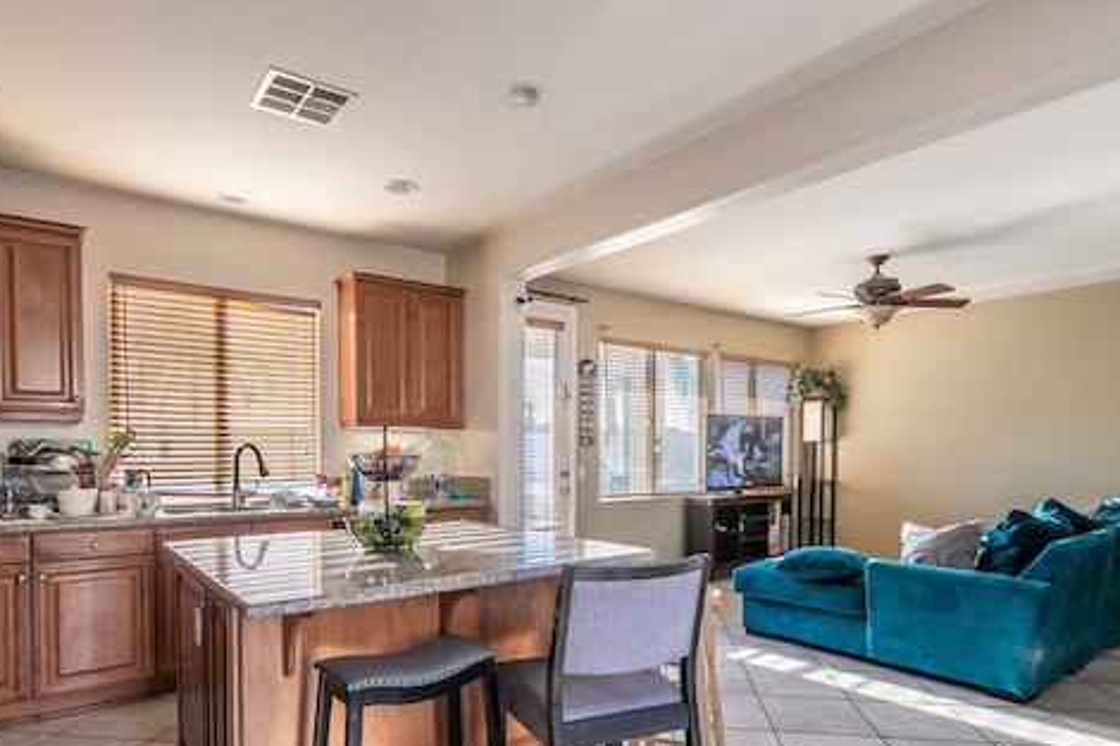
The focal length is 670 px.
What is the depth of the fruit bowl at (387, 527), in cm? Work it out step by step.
Edge pixels: (346, 528), (428, 520)
True size ≈ 30.6 cm
Apparent size = √((428 - 346)² + (528 - 520)²) = 82 px
Depth = focal length × true size / apparent size = 670 × 30.6 / 82 = 250.0 cm
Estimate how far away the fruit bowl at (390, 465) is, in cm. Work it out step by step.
Edge pixels: (352, 465), (418, 463)
True size ≈ 25.3 cm
Apparent size = √((418 - 352)² + (465 - 463)²) = 66 px
Depth = focal length × true size / apparent size = 670 × 25.3 / 66 = 256.8 cm
